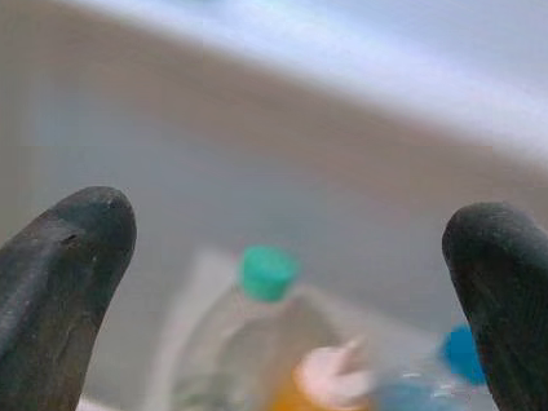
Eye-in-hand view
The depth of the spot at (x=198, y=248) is 12.1 in.
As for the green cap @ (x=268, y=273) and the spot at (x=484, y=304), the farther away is the green cap @ (x=268, y=273).
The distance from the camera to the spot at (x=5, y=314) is 2.3 in.
